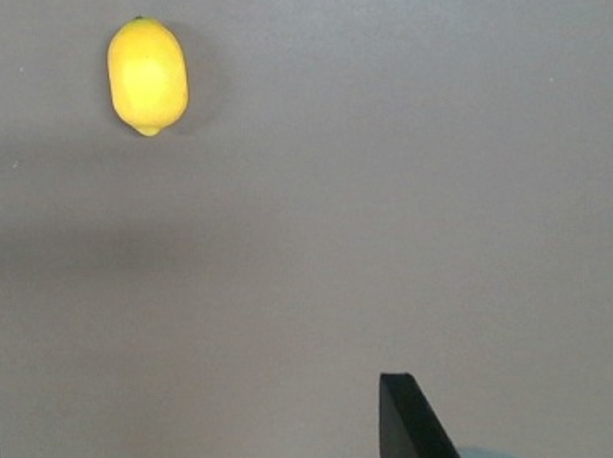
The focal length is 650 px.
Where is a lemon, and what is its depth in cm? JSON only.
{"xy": [146, 64], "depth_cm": 48.2}
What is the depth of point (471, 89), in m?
0.54
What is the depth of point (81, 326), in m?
0.58
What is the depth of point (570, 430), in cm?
59.0
